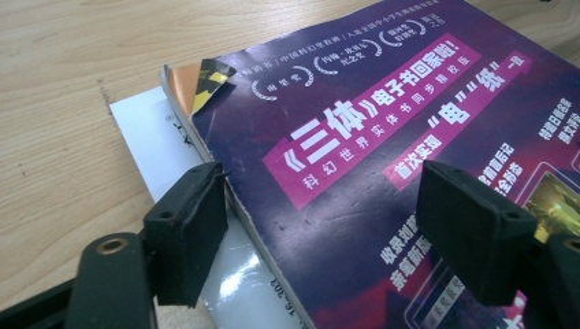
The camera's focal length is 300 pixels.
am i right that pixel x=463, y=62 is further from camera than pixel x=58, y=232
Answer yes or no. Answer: yes
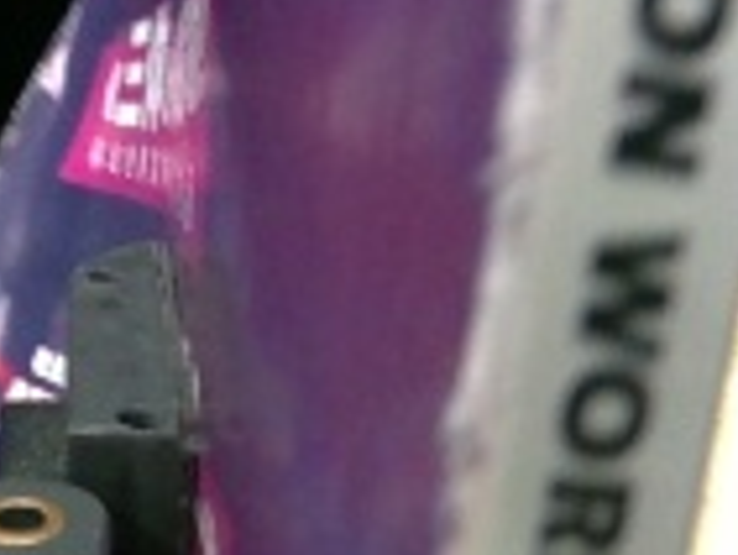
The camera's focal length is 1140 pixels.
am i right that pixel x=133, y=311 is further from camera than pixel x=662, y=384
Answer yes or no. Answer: yes
